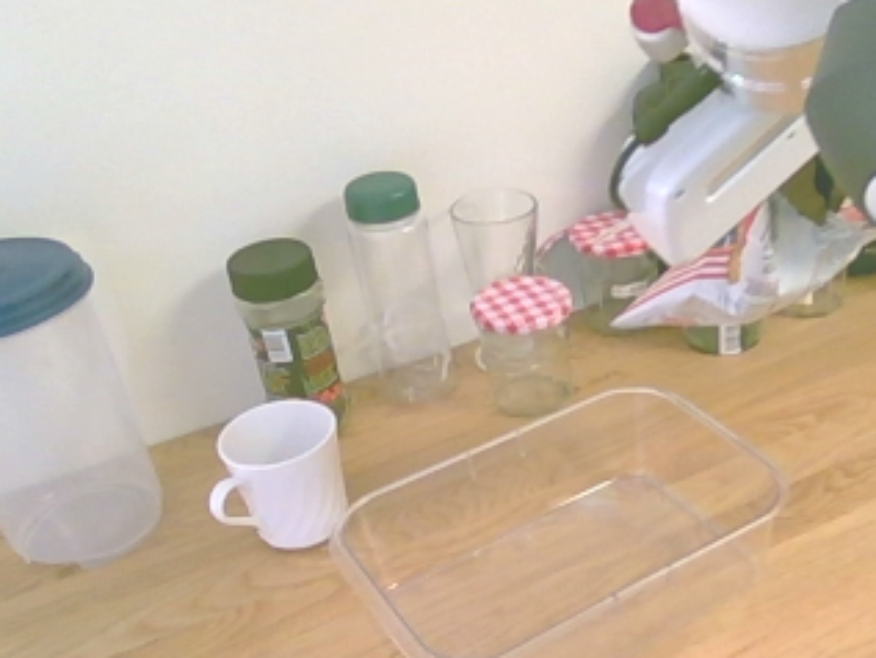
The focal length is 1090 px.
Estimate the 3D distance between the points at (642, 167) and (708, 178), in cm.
3.6
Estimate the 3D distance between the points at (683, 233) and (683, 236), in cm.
0.2
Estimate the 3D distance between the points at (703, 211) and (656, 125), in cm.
5.9
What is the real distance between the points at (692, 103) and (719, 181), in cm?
5.0
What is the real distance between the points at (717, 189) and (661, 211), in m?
0.03
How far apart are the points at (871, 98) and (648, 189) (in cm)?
18.0
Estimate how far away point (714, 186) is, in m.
0.50
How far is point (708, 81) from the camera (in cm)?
45.5
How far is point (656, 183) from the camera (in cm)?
47.4
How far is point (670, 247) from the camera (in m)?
0.51
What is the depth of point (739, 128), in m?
0.47
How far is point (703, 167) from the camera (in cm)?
47.3
